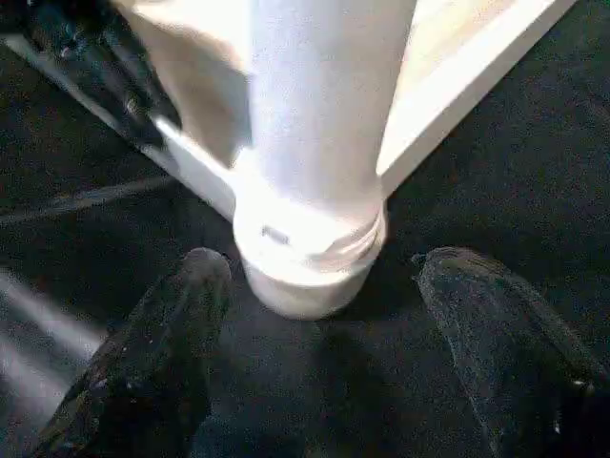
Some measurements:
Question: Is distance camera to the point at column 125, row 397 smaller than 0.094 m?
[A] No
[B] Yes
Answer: B

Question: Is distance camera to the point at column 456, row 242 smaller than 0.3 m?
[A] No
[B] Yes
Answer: B

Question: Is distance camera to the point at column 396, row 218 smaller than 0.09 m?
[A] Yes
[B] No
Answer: B

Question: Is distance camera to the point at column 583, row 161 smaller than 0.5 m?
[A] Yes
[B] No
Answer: A

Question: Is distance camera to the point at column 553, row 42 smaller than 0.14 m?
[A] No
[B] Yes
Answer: A

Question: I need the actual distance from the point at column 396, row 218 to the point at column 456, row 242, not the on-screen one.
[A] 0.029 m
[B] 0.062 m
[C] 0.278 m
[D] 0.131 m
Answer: A

